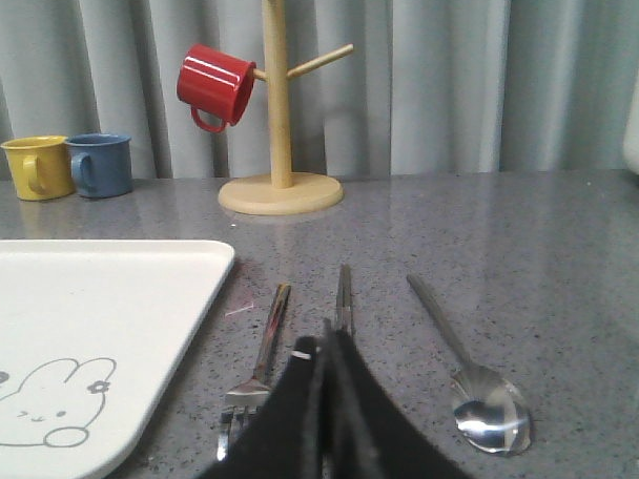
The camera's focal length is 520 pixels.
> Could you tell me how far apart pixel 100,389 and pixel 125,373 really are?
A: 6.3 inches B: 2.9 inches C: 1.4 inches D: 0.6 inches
D
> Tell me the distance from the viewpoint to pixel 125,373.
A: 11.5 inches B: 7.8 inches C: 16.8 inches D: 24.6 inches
A
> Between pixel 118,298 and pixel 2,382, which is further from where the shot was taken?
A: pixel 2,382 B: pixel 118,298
B
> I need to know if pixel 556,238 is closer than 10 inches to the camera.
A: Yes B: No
B
